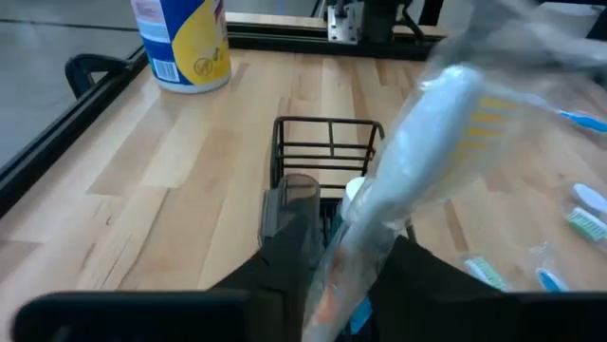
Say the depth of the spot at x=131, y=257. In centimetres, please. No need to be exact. 25cm
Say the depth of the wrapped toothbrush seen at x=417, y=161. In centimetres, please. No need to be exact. 7cm
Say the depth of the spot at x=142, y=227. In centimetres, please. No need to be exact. 27cm
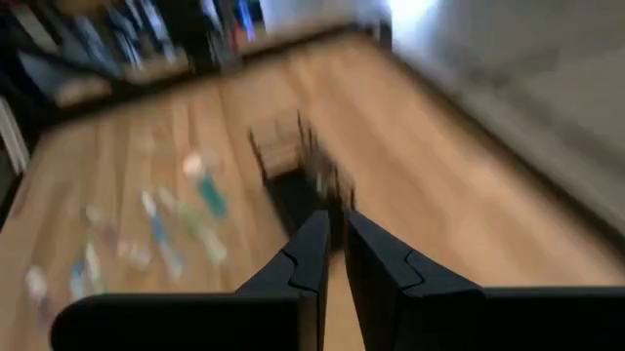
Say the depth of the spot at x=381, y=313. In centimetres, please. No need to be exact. 7cm
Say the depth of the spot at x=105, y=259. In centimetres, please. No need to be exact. 42cm
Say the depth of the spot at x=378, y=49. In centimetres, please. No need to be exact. 69cm
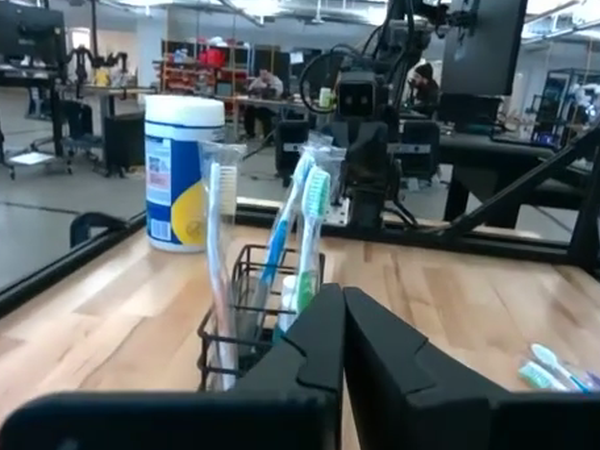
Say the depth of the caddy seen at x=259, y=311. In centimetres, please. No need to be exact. 29cm
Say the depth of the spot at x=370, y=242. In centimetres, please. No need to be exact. 72cm
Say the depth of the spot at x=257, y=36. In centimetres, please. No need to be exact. 475cm
